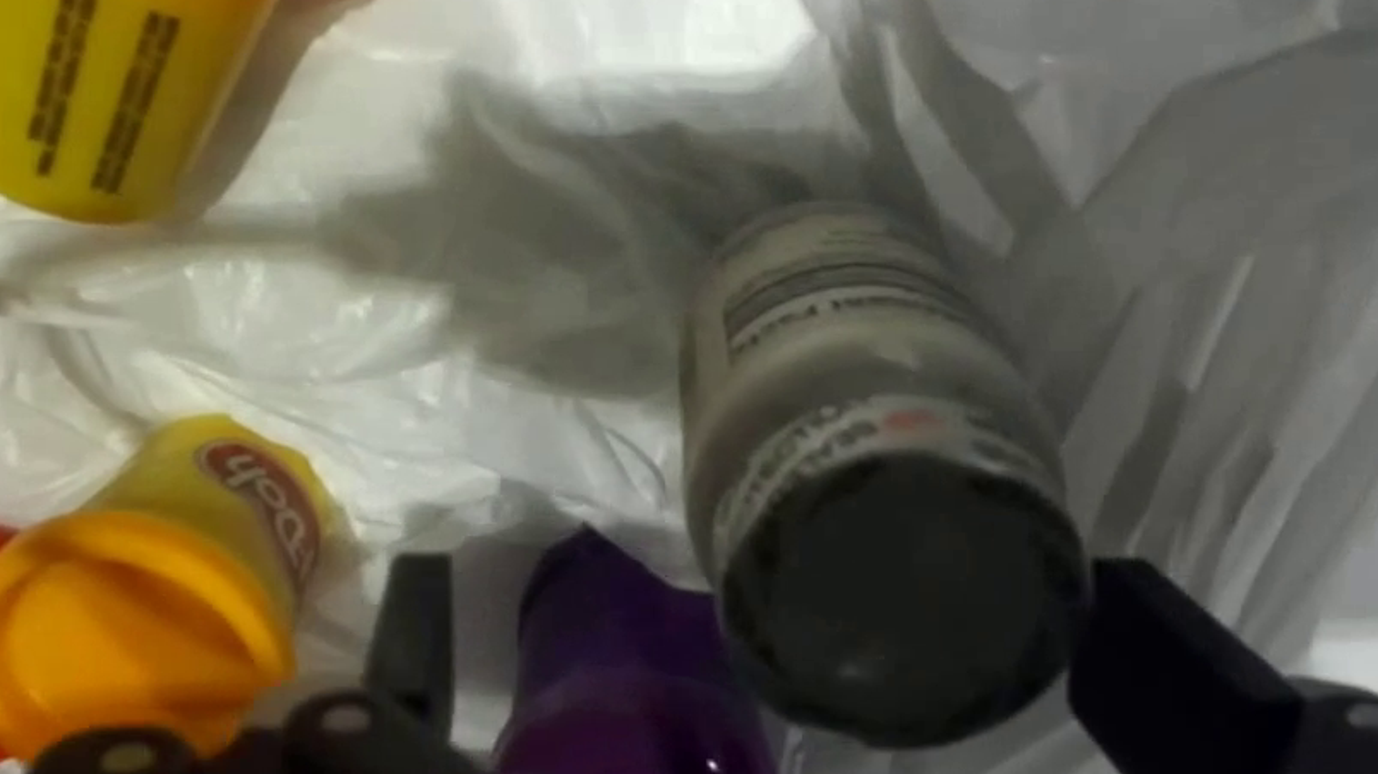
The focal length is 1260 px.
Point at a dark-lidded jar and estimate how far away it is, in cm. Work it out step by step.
Location: (862, 341)
Endpoints: (696, 552), (1037, 400)
Span in the image = √((1037 − 696)² + (552 − 400)²) = 373 px
Actual span ≈ 4.3 cm
Distance = focal length × actual span / span in the image = 1260 × 4.3 / 373 = 14.5 cm
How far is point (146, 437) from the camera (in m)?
0.224
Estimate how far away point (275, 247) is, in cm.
20.3
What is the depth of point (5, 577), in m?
0.184
